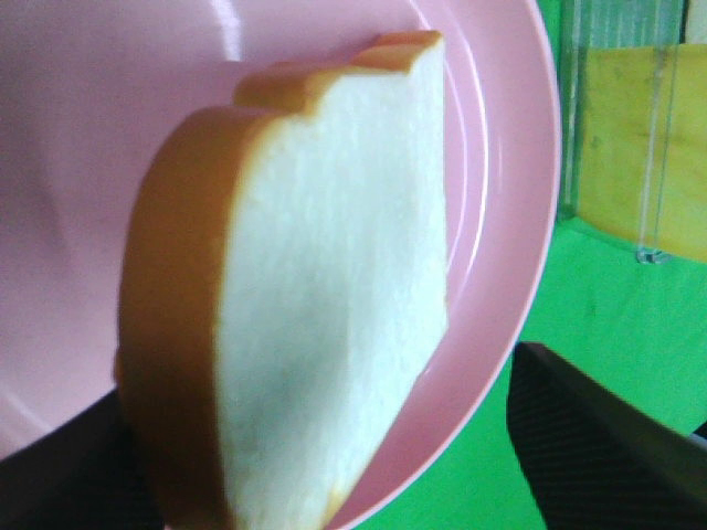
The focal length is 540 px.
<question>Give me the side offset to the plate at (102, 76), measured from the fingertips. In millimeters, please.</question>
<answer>Left 58 millimeters</answer>
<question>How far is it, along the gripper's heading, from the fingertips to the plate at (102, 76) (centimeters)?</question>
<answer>3.3 centimeters</answer>
